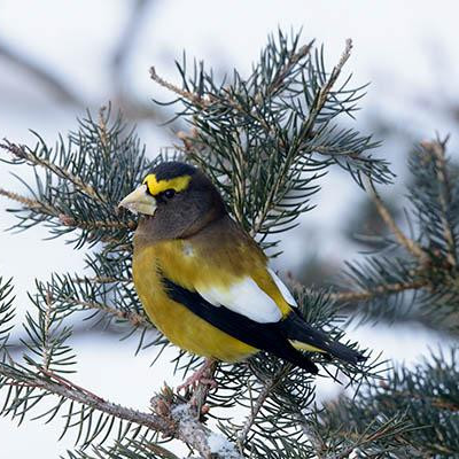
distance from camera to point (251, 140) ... 708 mm
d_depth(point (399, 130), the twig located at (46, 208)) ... 247 mm
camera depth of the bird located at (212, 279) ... 777 mm
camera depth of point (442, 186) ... 721 mm
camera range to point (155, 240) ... 765 mm
